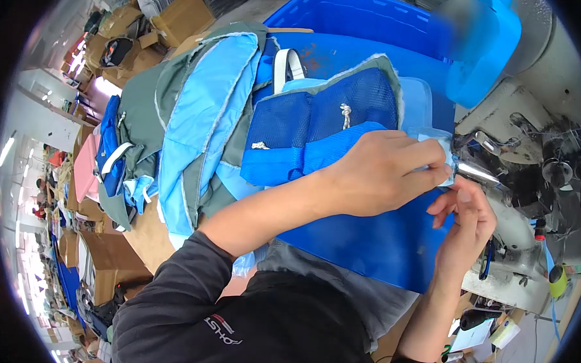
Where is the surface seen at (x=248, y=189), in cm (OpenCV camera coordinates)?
(-8.7, 1.5, 40.8)

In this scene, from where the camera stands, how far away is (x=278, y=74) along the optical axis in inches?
16.89

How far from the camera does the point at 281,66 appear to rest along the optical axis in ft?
1.377

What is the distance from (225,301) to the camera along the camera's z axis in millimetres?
282

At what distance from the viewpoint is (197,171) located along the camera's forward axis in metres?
0.406

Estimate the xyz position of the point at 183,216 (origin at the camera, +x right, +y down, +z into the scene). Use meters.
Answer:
(-0.258, 0.082, 0.426)

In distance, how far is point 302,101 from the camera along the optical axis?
0.354 m

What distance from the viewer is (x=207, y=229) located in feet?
0.955

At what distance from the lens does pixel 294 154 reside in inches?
12.97

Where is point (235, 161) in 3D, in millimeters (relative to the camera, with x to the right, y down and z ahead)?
(-121, -43, 425)

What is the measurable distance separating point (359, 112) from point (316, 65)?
0.838 ft

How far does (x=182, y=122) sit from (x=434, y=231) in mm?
561

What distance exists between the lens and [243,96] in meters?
0.419

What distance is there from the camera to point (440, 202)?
17.0 cm
